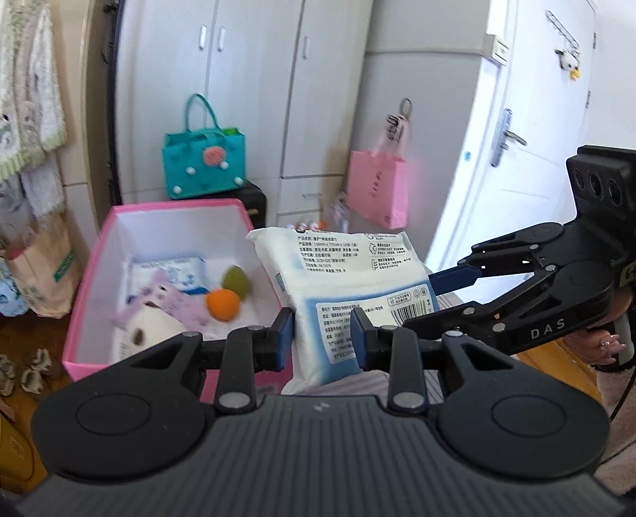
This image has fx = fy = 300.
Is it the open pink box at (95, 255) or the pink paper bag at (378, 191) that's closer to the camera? the open pink box
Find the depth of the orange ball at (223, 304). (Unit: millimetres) 356 millimetres
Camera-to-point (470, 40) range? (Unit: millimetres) 699 millimetres
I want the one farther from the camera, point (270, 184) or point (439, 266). point (270, 184)
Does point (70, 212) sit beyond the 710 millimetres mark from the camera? yep
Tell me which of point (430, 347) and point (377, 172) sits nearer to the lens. point (430, 347)
